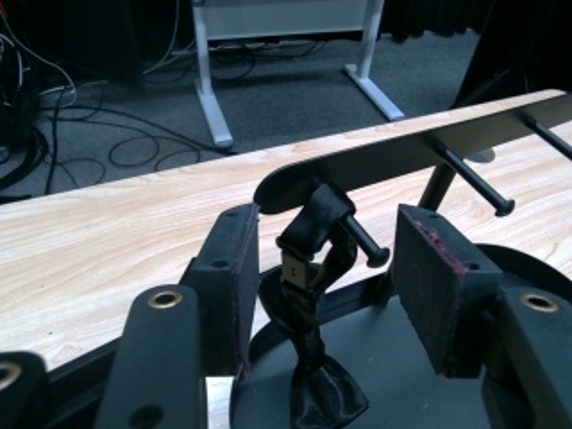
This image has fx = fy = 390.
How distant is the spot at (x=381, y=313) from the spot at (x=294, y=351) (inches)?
3.2

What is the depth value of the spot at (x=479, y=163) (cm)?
46.4

